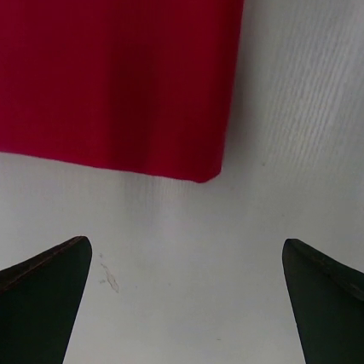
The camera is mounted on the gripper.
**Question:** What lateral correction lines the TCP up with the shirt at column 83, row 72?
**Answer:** I'd say 5.5 cm left.

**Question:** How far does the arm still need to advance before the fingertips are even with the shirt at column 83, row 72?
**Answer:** Something like 8.3 cm.

